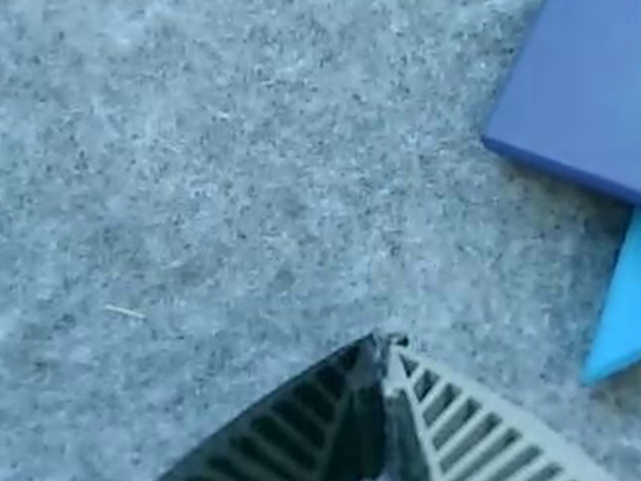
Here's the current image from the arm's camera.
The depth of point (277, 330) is 14.2 cm.
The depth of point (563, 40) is 12.2 cm.
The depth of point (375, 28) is 14.2 cm.
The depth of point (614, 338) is 11.9 cm.
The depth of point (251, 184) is 14.5 cm.
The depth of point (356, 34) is 14.3 cm.
